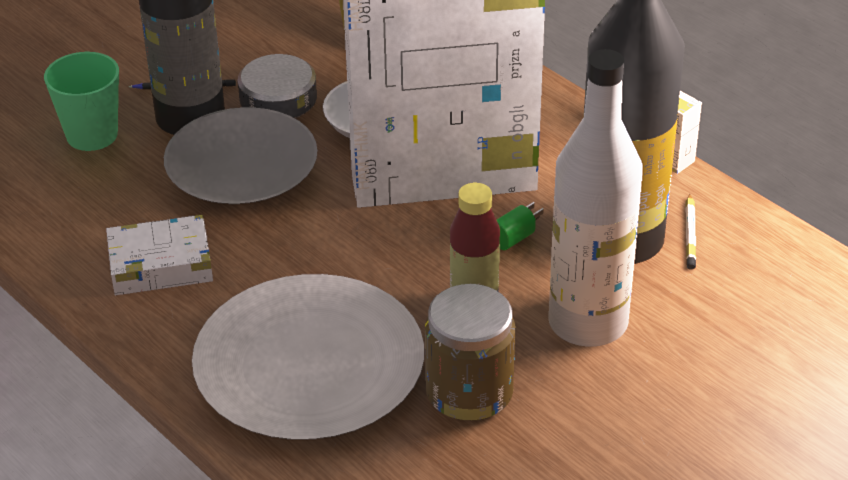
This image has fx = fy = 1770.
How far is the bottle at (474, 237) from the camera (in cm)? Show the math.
Physical size: about 4.5 cm
Opposite edges: (450, 237), (499, 237)
Size in pixels = 499 - 450 = 49 px
Depth = focal length * physical size / size in pixels = 1770 * 4.5 / 49 = 162.6 cm
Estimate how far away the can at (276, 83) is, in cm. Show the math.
Physical size: about 8.7 cm
Opposite edges: (238, 75), (316, 92)
Size in pixels = sqrt((316 - 238)^2 + (92 - 75)^2) = 80 px
Depth = focal length * physical size / size in pixels = 1770 * 8.7 / 80 = 192.5 cm
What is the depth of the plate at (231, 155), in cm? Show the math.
Physical size: about 15.8 cm
Opposite edges: (164, 155), (316, 155)
Size in pixels = 316 - 164 = 152 px
Depth = focal length * physical size / size in pixels = 1770 * 15.8 / 152 = 184.0 cm
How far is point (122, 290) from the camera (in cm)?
170.7
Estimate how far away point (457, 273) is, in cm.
164.0
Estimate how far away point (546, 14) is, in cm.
324.2
